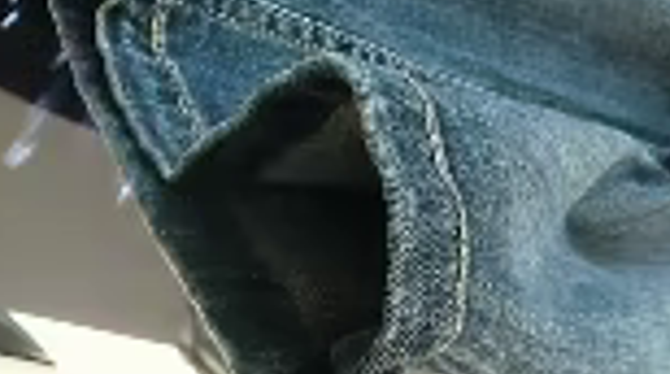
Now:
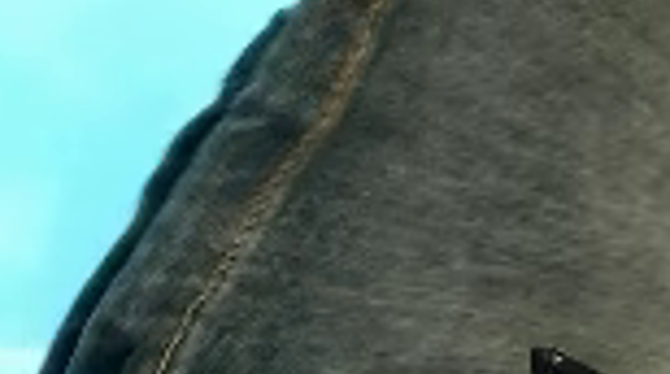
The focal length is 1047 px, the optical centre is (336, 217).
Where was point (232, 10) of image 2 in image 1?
out of view
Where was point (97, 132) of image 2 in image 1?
out of view
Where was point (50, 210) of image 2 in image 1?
out of view
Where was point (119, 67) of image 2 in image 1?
out of view
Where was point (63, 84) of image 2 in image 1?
out of view
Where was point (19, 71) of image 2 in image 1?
out of view
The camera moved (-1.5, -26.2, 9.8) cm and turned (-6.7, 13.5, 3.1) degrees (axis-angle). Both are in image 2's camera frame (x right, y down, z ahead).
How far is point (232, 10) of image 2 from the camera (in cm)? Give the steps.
Same point in image 1: out of view, so can't triangulate
Depth by eye: about 19.1 cm
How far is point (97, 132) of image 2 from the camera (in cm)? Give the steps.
Same point in image 1: out of view, so can't triangulate
Depth by eye: about 18.1 cm
